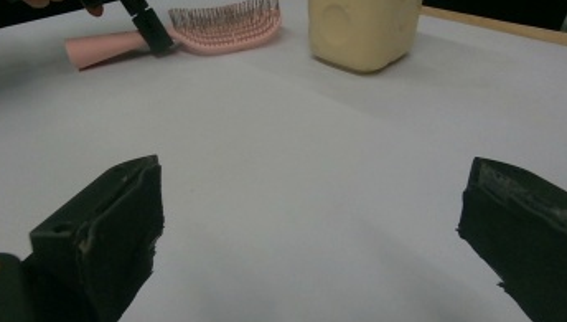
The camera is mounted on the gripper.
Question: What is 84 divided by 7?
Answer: 12

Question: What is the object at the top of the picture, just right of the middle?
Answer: It is a pale yellow object with rounded corners and a round dent in its side, only partly in view.

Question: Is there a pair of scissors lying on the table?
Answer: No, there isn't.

Question: What's the z-distance of the hairbrush at <206, 27> from the camera? Use centimeters. Return JSON.
Answer: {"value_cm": 38.3}

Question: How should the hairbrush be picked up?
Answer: By its handle, gently.

